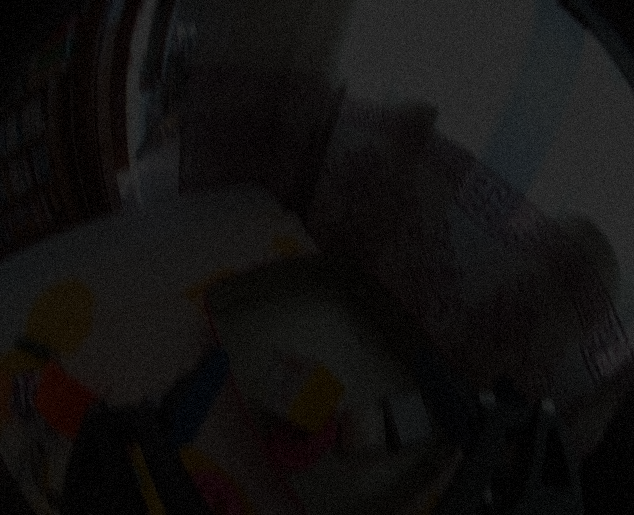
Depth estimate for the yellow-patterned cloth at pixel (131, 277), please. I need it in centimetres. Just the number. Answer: 25.3
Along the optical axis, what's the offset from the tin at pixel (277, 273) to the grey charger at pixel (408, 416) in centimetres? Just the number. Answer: -7.9
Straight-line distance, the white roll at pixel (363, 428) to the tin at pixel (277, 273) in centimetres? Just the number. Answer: 17.6
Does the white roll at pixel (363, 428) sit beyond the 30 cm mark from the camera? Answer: No.
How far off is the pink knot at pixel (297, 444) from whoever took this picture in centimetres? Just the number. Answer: 16.2
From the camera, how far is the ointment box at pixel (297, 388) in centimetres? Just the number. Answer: 14.7
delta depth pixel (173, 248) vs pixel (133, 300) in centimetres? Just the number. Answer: 7.3
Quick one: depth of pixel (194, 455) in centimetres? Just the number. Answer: 14.7
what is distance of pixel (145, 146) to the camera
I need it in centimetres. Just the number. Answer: 212.4
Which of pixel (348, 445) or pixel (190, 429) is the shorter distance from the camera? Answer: pixel (190, 429)
